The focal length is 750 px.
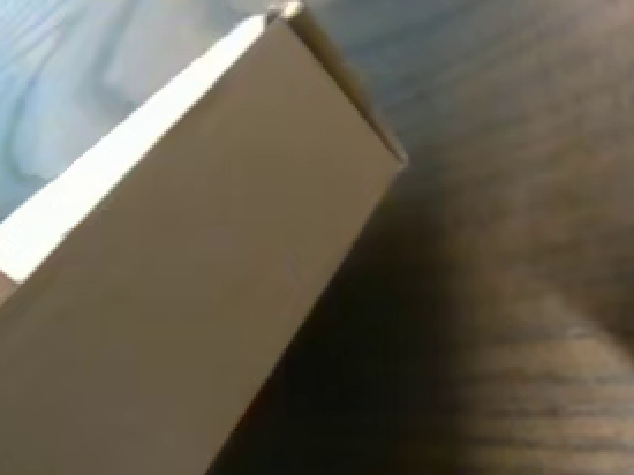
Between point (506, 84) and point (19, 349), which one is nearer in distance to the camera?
point (19, 349)

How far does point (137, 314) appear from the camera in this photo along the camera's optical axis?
0.354 feet

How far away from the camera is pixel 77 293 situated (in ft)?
0.34

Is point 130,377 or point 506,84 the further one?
point 506,84

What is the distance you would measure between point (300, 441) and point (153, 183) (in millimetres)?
96

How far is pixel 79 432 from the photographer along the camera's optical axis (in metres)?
0.10

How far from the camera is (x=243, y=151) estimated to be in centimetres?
12.1

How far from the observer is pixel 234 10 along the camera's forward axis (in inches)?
8.97

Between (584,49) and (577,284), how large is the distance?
0.04 meters

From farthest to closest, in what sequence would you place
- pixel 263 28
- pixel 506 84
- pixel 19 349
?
pixel 506 84, pixel 263 28, pixel 19 349

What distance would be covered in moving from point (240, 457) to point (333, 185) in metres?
0.10

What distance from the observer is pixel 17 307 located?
98mm

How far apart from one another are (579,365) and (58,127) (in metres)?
0.27

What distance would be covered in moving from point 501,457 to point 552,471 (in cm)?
1.1

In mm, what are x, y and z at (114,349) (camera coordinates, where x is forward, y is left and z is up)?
(105, 28, -16)

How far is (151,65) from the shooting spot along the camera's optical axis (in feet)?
0.88

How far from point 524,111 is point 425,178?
27mm

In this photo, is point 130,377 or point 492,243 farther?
point 492,243

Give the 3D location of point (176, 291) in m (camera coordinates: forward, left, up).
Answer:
(0.112, 0.021, -0.008)

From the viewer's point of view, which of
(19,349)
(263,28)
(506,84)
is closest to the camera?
(19,349)

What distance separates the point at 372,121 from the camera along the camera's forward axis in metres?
0.14

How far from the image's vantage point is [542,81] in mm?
139

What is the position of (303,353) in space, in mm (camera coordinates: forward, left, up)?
(187, 3, -29)
